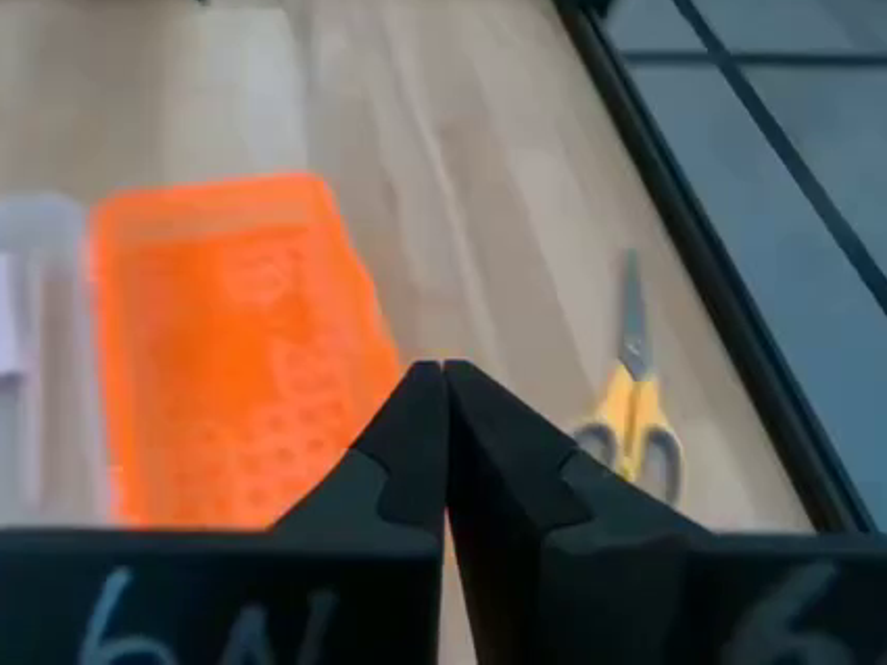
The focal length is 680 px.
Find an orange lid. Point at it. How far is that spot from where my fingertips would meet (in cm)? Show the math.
Where the fingertips would meet: at (437, 405), depth ≈ 10.9 cm
Orange lid: at (251, 370), depth ≈ 36.6 cm
Forward = object depth − fingertip depth = 36.6 − 10.9 = 25.7 cm
Right of the fingertips ≈ -7.5 cm
Down from the fingertips ≈ 2.4 cm
Total distance = √(forward² + right² + down²) = √(25.7² + (-7.5)² + 2.4²) = 26.9 cm
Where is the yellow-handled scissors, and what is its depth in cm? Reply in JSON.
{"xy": [627, 436], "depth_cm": 37.8}
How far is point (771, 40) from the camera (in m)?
2.453
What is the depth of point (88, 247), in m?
0.375
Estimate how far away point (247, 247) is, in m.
0.410
